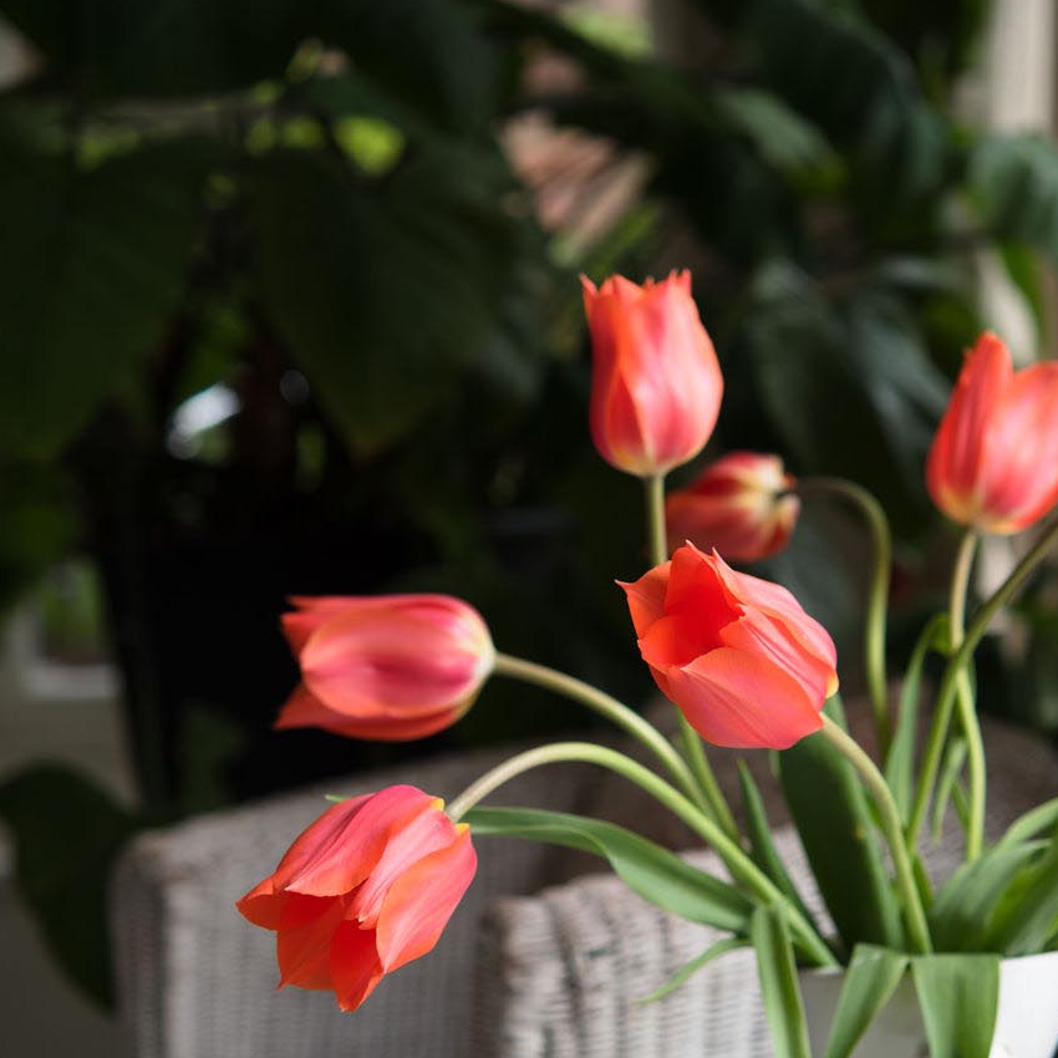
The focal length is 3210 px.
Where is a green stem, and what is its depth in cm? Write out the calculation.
Pixel: (662, 798)
Opposite edges: (514, 756), (834, 957)
Apparent span = sqrt((834 - 514)^2 + (957 - 756)^2) = 378 px
True span: about 18.9 cm
Distance from the camera = focal length * true span / apparent span = 3210 * 18.9 / 378 = 160.5 cm
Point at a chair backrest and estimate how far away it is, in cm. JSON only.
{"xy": [289, 1032], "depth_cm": 263.0}
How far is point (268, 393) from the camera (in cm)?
343.1
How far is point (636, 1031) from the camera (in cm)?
203.2
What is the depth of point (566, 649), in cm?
298.6
